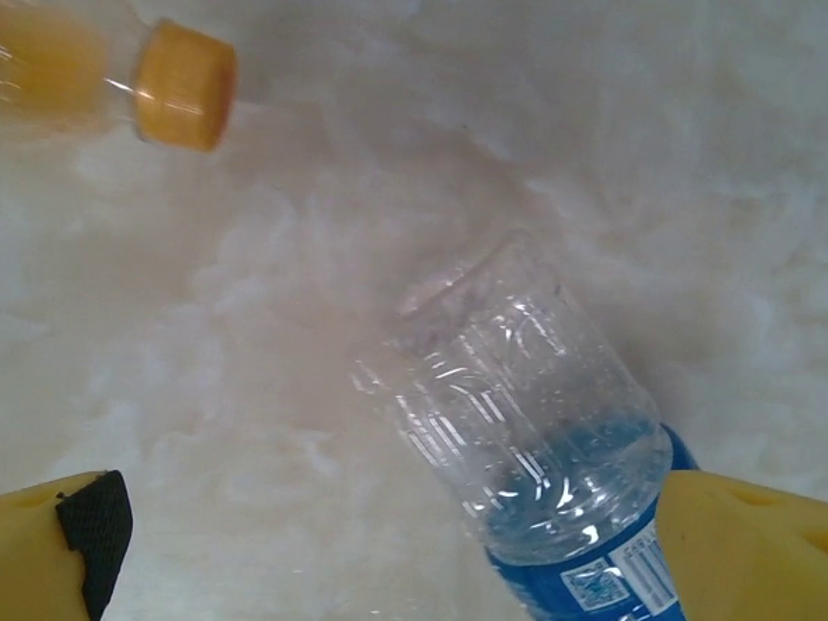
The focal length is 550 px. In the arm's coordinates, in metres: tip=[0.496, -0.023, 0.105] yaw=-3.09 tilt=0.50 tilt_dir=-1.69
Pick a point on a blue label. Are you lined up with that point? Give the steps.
Blue label: at (618, 582)
Going straight down, the gripper lands at: (366, 407)
Error right in the image ≈ 0.056 m
Error up in the image ≈ -0.033 m
Image right, in the arm's axes = (cos(yaw), sin(yaw)) = (cos(-3.09), sin(-3.09)) = (-0.999, -0.052)
Image up, in the arm's axes = (-sin(yaw), cos(yaw)) = (0.052, -0.999)
Move = error right * image right + error up * image up = 0.056 * (-0.999, -0.052) + (-0.033) * (0.052, -0.999) = (-0.058, 0.030) m
New position = tip + move = (0.496, -0.023) + (-0.058, 0.030) = (0.438, 0.007) m
Distance to move = sqrt((-0.058)^2 + 0.030^2) = 0.065 m
Lined up (within 0.02 m)? 0.065 >= 0.02, so no
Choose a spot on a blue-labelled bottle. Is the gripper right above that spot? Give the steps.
Blue-labelled bottle: at (494, 375)
Going straight down, the gripper lands at: (366, 407)
Error right in the image ≈ 0.045 m
Error up in the image ≈ 0.010 m
Image right, in the arm's axes = (cos(yaw), sin(yaw)) = (cos(-3.09), sin(-3.09)) = (-0.999, -0.052)
Image up, in the arm's axes = (-sin(yaw), cos(yaw)) = (0.052, -0.999)
Move = error right * image right + error up * image up = 0.045 * (-0.999, -0.052) + 0.010 * (0.052, -0.999) = (-0.044, -0.012) m
New position = tip + move = (0.496, -0.023) + (-0.044, -0.012) = (0.452, -0.035) m
Distance to move = sqrt((-0.044)^2 + (-0.012)^2) = 0.046 m
Lined up (within 0.02 m)? 0.046 >= 0.02, so no
